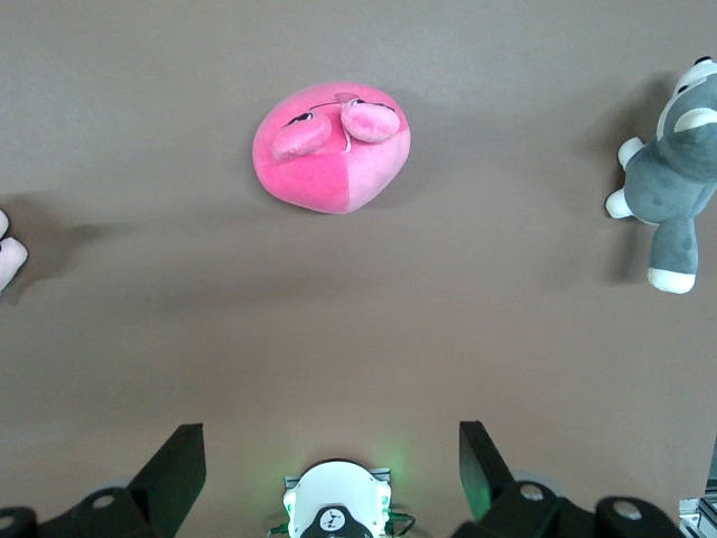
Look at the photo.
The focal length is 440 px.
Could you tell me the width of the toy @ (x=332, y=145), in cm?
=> Around 16.8 centimetres.
